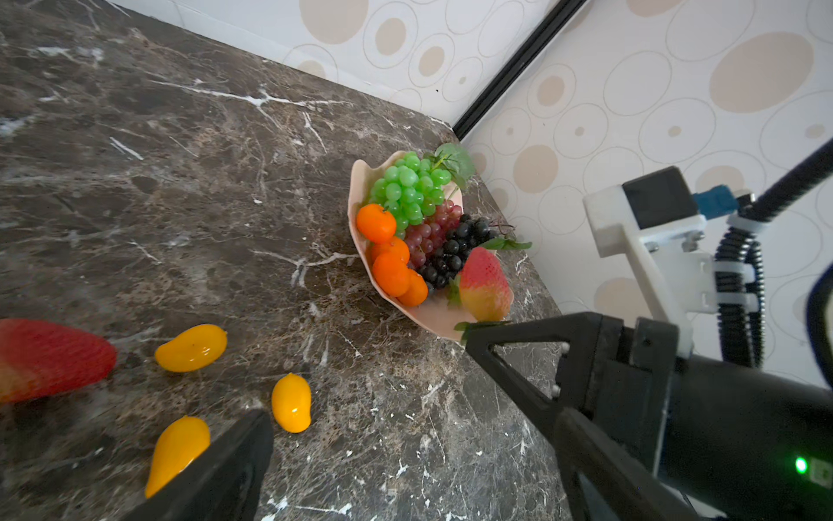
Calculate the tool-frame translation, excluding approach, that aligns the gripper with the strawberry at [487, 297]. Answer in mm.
53 right, then 23 down
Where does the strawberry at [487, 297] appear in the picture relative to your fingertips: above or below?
above
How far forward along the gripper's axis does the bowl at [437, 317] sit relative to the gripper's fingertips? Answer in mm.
223
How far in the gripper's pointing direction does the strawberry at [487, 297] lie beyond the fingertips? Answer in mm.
106
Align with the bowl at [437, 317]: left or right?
right
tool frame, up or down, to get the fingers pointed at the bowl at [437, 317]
down
